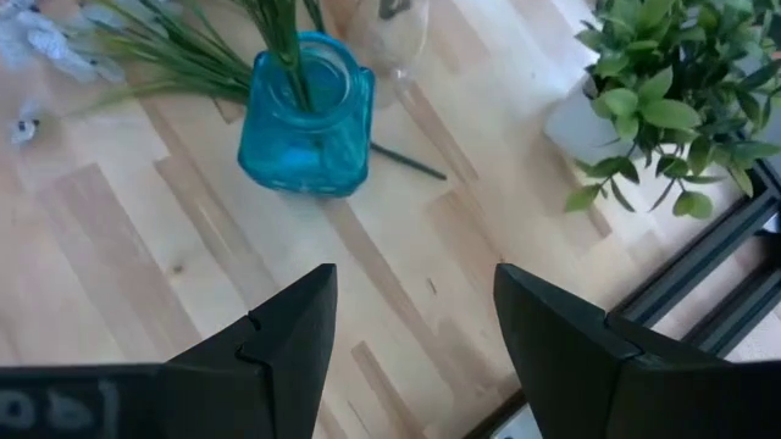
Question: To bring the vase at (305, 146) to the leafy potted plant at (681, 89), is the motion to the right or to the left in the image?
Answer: right

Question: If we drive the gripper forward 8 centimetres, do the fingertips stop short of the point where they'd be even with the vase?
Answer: yes

